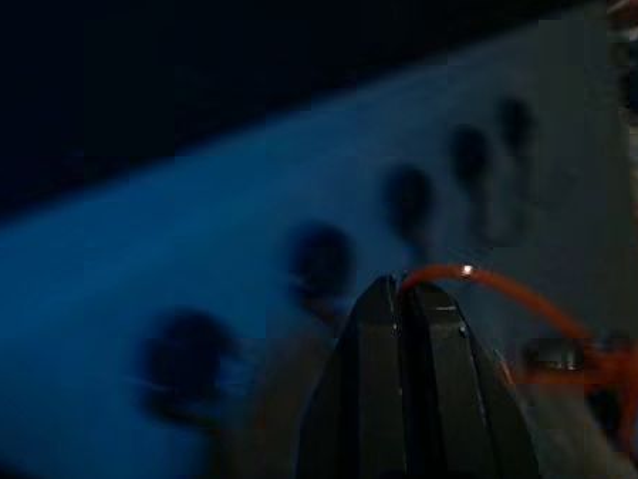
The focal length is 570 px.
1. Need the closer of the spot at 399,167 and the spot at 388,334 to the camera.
The spot at 388,334
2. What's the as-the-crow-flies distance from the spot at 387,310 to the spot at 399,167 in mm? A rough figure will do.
114mm
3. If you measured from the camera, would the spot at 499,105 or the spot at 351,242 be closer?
The spot at 351,242
